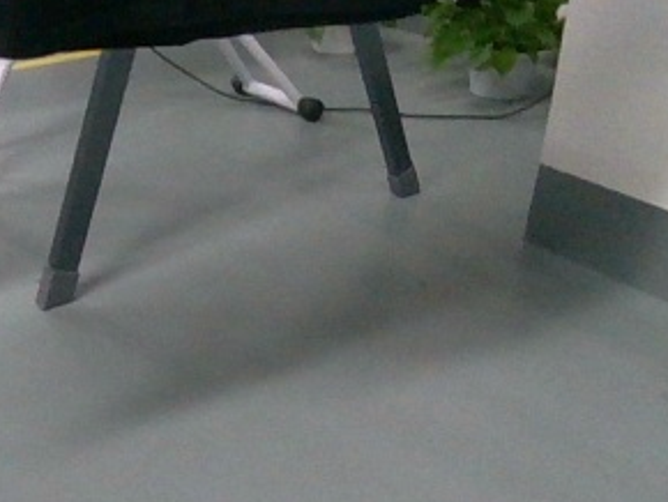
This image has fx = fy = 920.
Estimate the distance between the camera and point (664,169). Use centimetres. Number only.
131.5
Camera-to-point (302,388) range? Use centimetres. Number only.
105.4
What distance is point (65,256) from the camera at? Use centimetres. Number only.
118.0
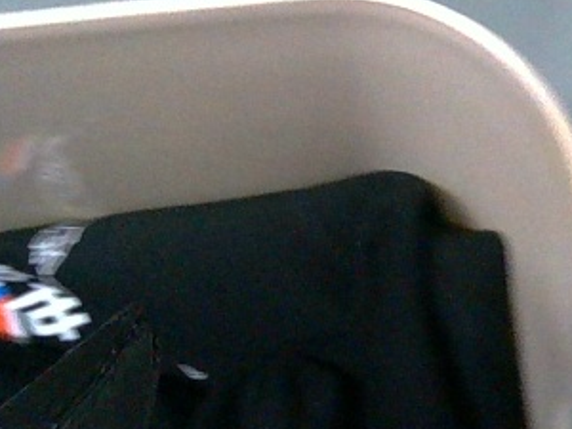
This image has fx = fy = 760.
Estimate the distance between the camera and point (317,178). Use centimetres. Number only.
27.1
Camera-to-point (237,231) range? Use centimetres. Number only.
27.5
What distance is point (408,2) from the camera at? Use centimetres. Number only.
16.1
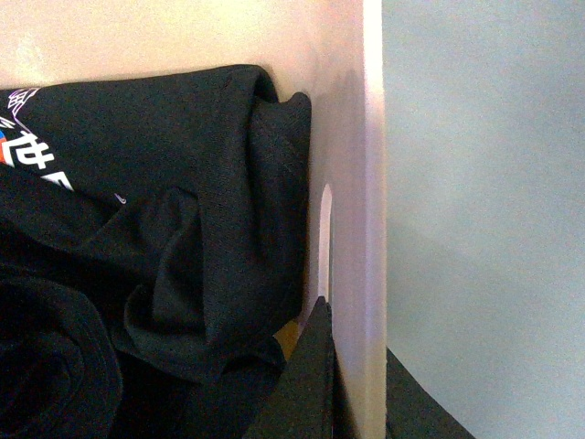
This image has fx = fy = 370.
Estimate the distance between the camera and point (193,133). Use centimetres. Number only.
17.4
Camera-to-point (64,103) range? Use centimetres. Number only.
19.5
What distance is point (98,129) from the camera at? Use centimetres. Number only.
19.1
